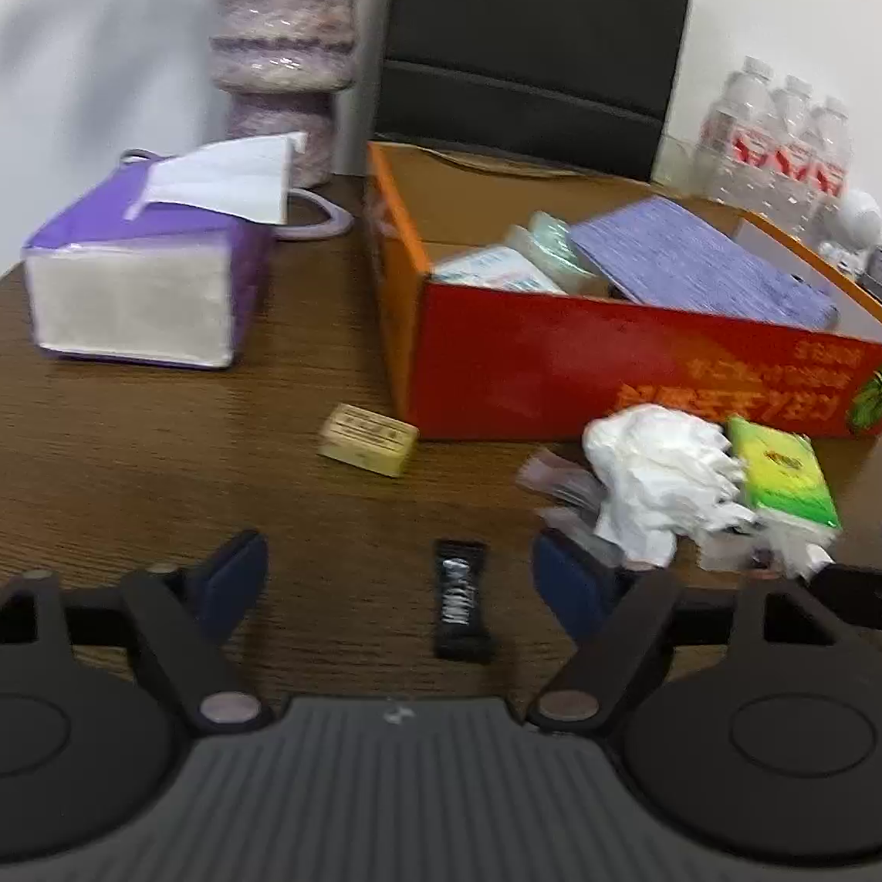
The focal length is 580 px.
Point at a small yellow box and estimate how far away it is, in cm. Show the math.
Pixel: (368, 439)
Opposite edges: (322, 425), (411, 455)
Apparent size = sqrt((411 - 322)^2 + (455 - 425)^2) = 94 px
Actual size ≈ 3.5 cm
Distance from the camera = focal length * actual size / apparent size = 580 * 3.5 / 94 = 21.6 cm
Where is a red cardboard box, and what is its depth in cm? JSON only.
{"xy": [598, 373], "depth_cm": 22.2}
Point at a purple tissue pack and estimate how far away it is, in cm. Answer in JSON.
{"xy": [143, 281], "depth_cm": 22.7}
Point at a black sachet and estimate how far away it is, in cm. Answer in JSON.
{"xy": [463, 601], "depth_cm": 16.8}
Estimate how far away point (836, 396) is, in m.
0.25
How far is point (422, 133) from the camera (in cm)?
46.0
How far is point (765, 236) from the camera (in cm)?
40.2
